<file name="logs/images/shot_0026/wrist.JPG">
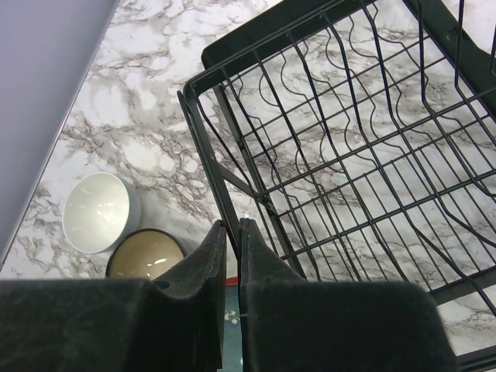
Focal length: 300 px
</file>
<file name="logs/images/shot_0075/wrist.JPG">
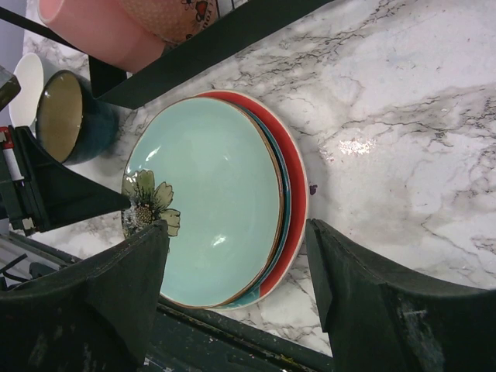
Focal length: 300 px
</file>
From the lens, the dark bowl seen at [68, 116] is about 14.9 inches away.
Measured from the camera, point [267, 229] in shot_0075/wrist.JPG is 9.8 inches away.
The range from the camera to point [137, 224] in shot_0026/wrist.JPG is 17.0 inches.
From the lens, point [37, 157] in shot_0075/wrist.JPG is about 11.1 inches away.
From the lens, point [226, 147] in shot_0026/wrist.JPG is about 17.5 inches away.
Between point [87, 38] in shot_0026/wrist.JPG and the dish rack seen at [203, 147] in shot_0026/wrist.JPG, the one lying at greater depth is point [87, 38] in shot_0026/wrist.JPG.
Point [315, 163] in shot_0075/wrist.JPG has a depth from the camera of 10.6 inches.
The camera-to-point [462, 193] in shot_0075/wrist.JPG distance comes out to 8.3 inches.
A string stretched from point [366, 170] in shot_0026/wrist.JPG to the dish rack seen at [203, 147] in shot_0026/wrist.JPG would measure 10.9 inches.
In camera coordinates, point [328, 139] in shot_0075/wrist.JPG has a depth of 10.4 inches.
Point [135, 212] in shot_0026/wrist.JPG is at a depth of 16.8 inches.
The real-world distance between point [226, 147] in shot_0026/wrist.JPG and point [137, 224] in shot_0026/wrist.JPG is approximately 6.7 inches.
